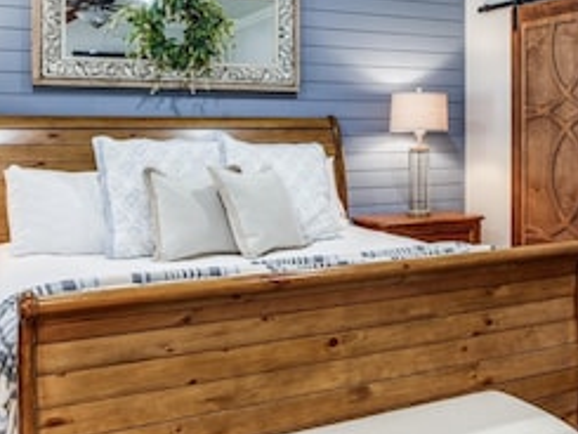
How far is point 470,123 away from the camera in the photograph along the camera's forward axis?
17.5 ft

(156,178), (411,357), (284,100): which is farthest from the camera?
(284,100)

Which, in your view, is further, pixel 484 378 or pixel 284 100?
pixel 284 100

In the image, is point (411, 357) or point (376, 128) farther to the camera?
point (376, 128)

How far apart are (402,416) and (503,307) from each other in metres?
0.60

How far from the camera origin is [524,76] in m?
4.76

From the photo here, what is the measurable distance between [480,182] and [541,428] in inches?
120

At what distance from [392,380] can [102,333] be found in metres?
0.95

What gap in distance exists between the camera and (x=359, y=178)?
5.12 metres

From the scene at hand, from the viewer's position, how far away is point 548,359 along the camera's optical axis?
2.97m

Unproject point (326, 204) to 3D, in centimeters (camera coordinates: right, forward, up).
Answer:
(20, 410, 7)

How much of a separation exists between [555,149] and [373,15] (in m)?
1.46

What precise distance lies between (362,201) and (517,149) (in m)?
1.04

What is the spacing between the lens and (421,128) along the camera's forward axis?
4.84 m

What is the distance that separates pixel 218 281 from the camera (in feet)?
7.66

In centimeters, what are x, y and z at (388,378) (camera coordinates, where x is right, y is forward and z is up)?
(33, 269, -52)

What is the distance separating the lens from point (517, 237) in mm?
4925

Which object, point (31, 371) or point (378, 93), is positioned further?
point (378, 93)

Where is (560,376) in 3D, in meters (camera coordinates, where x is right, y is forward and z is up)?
(1.03, 3.00, -0.60)

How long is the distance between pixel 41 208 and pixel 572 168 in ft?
9.10

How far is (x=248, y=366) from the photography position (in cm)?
248

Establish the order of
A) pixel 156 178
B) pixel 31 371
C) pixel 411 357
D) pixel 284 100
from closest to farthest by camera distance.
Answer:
pixel 31 371 < pixel 411 357 < pixel 156 178 < pixel 284 100

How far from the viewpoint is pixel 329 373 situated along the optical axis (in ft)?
8.52
